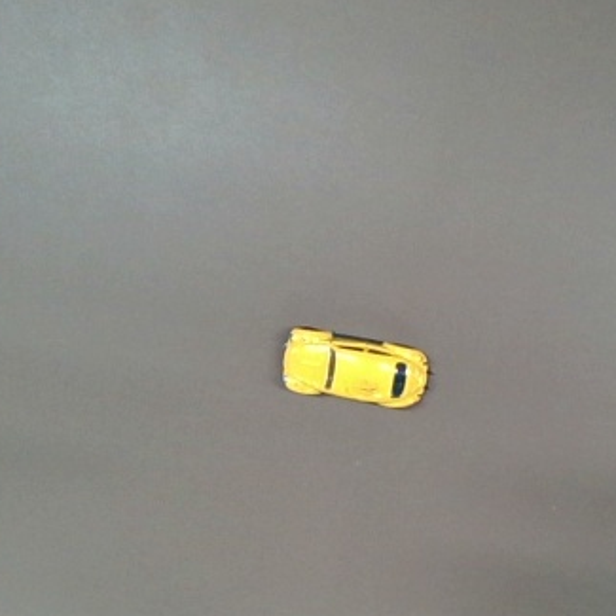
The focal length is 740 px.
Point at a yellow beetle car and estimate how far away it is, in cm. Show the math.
Position in the image: (330, 362)
Edge pixels: (285, 357), (428, 379)
Apparent size = √((428 − 285)² + (379 − 357)²) = 145 px
Actual size ≈ 10.5 cm
Depth = focal length × actual size ÷ apparent size = 740 × 10.5 ÷ 145 = 53.6 cm
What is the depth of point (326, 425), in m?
0.571
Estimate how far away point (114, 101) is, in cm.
52.6
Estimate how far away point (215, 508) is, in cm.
58.7
